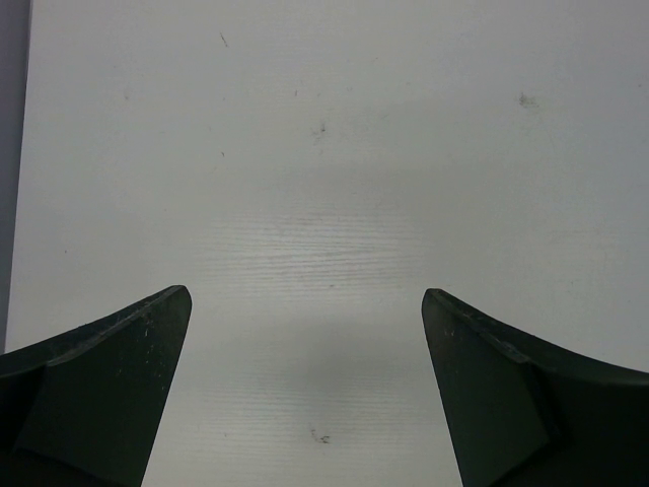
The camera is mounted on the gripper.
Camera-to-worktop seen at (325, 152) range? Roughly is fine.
364 millimetres.

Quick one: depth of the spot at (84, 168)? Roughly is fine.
369 millimetres.

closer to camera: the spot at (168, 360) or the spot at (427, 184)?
The spot at (168, 360).

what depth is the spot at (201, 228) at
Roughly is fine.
359 millimetres.

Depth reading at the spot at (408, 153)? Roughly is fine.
362 millimetres.

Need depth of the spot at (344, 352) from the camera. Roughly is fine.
342 millimetres.

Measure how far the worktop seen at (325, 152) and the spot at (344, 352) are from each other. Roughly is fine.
180 millimetres.

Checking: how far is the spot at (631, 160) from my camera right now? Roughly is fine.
356 millimetres.

